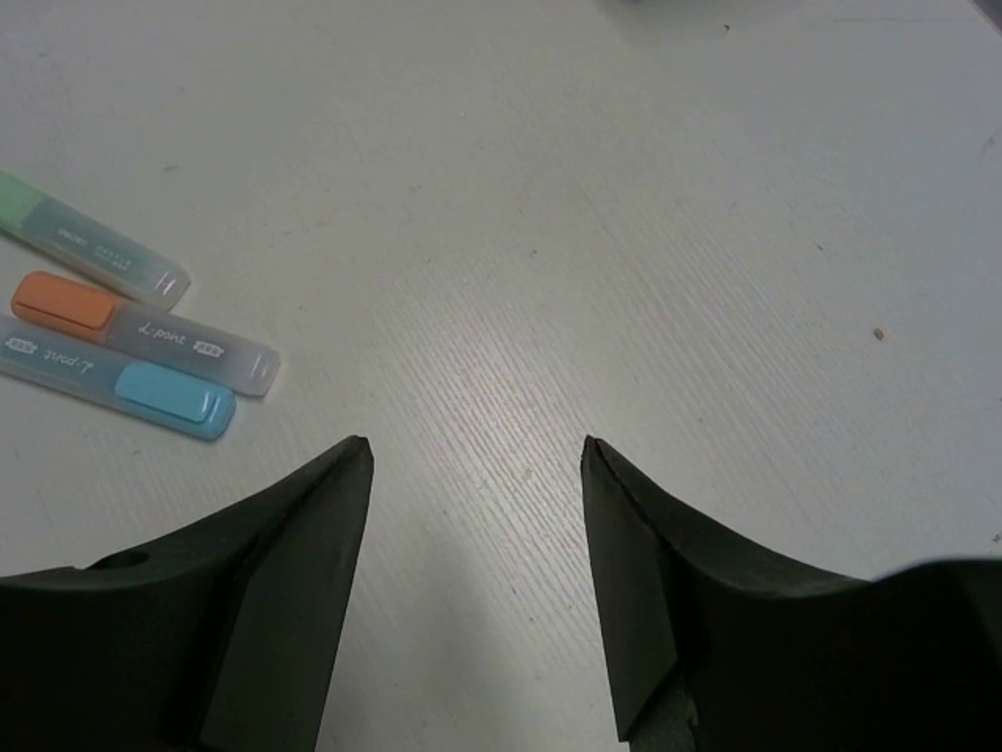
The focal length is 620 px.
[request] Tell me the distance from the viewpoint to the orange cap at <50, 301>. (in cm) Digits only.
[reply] 26.5
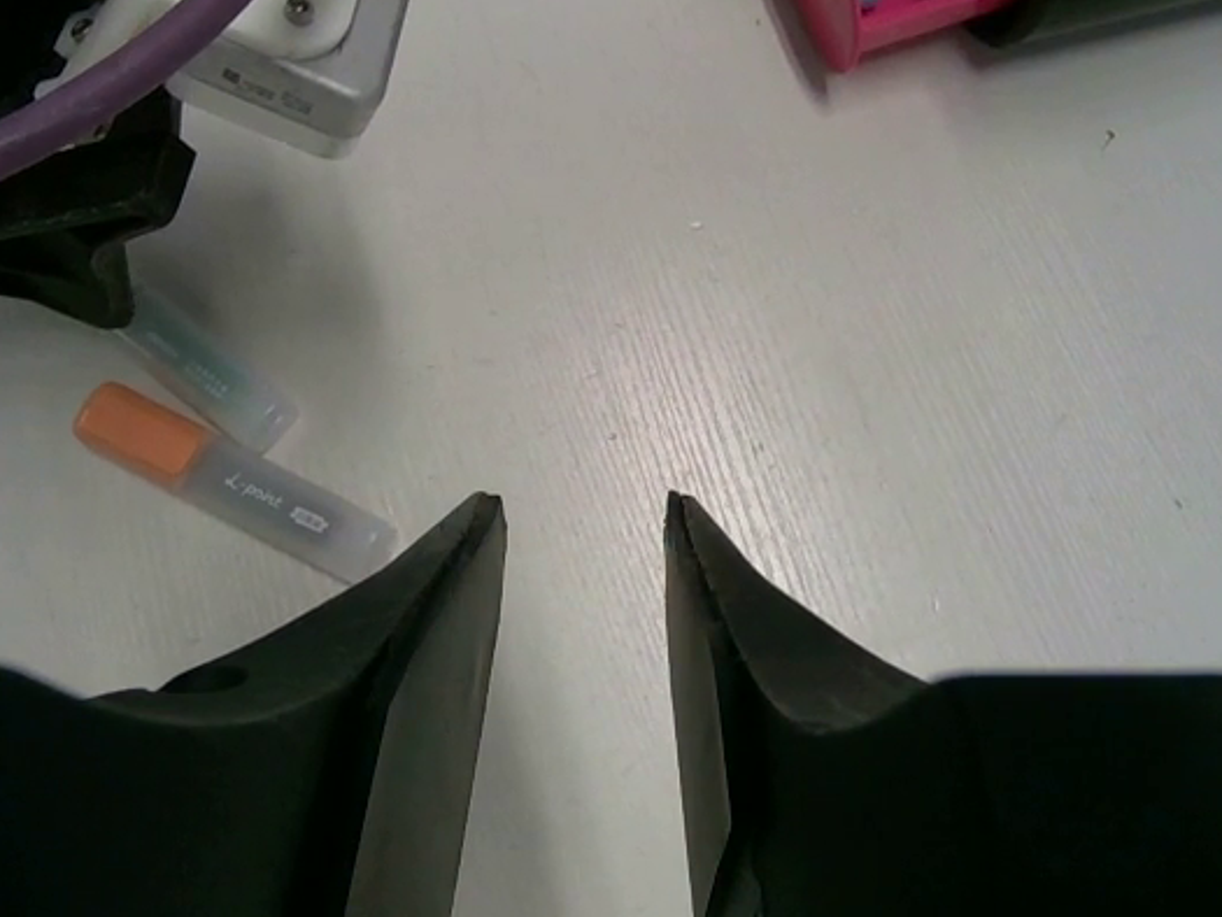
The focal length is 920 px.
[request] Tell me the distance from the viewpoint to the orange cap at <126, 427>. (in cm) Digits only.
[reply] 30.7
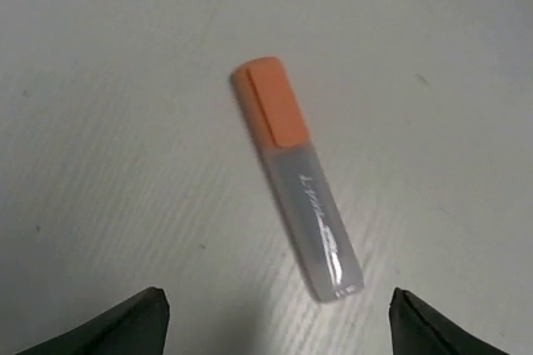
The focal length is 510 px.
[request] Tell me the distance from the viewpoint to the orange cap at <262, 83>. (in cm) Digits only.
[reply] 22.9
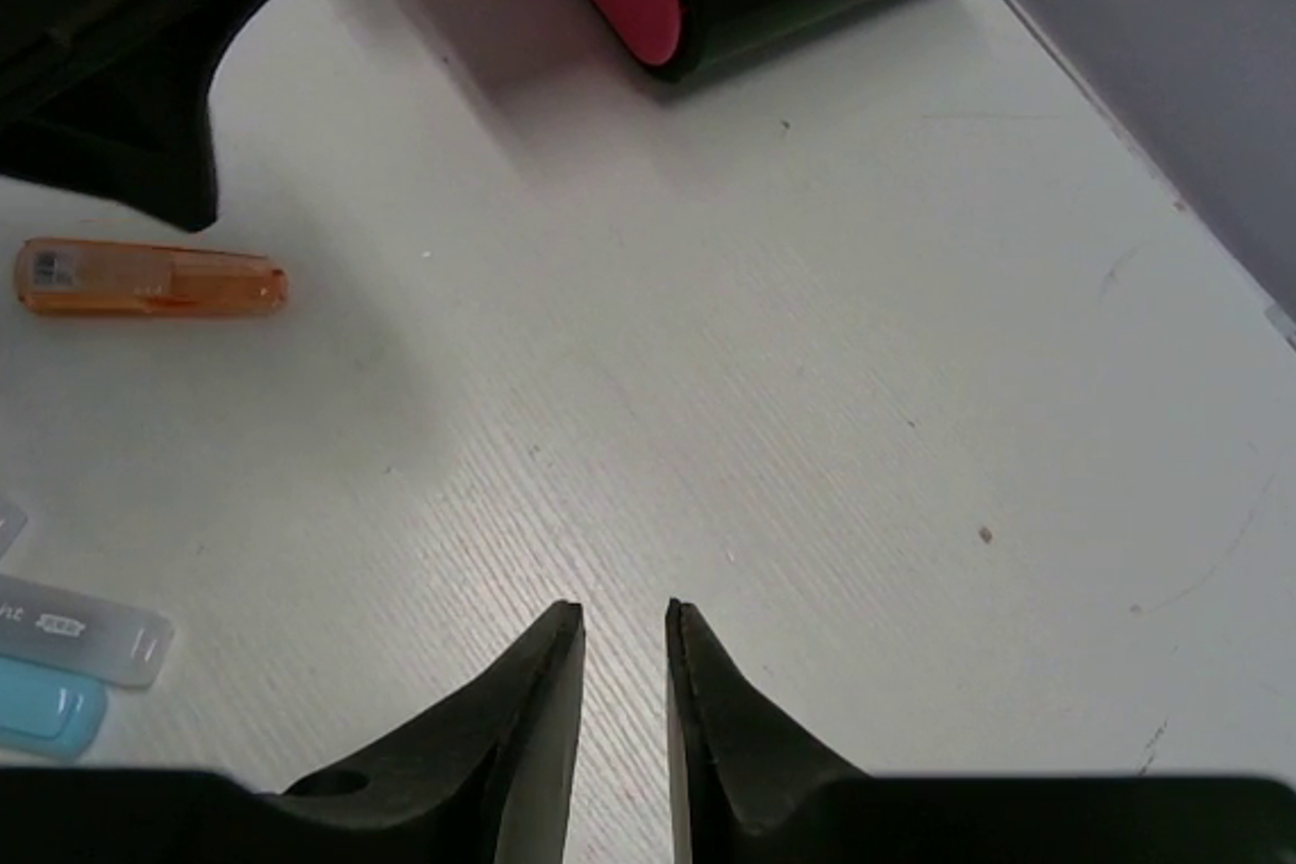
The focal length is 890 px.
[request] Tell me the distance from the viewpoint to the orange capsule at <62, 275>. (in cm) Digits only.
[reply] 29.8
